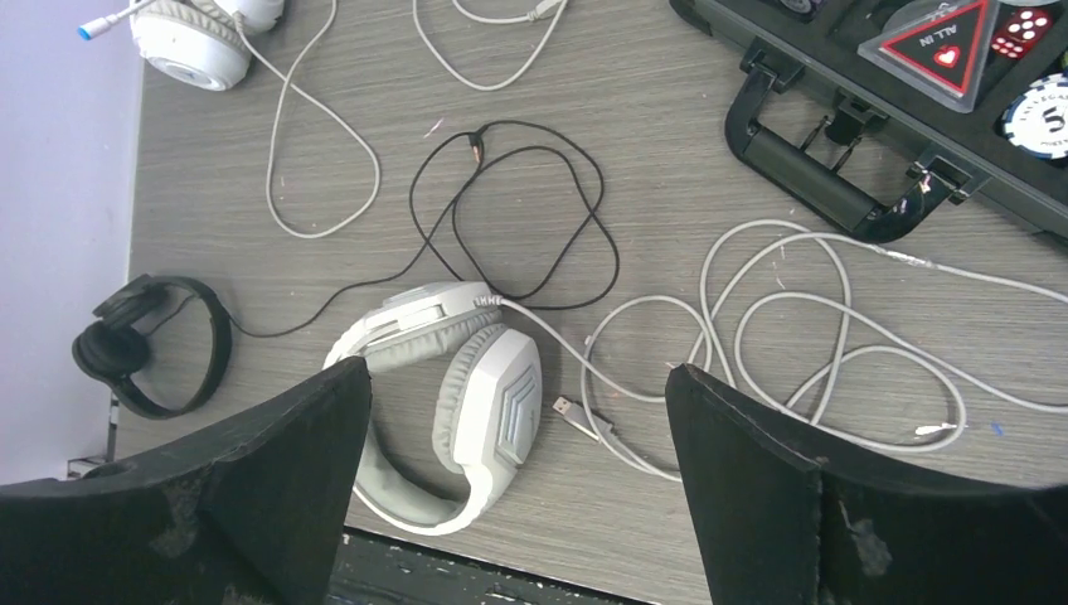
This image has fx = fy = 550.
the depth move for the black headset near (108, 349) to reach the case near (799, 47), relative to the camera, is closer
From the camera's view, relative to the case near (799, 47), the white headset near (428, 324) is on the left.
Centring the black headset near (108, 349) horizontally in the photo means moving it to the right.
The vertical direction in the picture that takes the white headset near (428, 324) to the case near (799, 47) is up.
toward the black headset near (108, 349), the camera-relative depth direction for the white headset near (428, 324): farther
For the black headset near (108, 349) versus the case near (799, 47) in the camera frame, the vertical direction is down.
